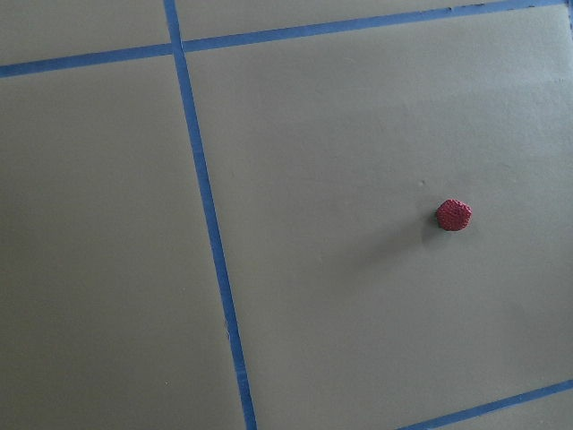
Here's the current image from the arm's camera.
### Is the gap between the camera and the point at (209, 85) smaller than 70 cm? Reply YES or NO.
YES

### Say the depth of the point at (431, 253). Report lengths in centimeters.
40.6

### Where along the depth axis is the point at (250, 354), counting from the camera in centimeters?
38.1

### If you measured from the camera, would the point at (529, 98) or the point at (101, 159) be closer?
point at (101, 159)

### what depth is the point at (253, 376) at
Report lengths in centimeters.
38.2

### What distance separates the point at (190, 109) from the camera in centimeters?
37.2

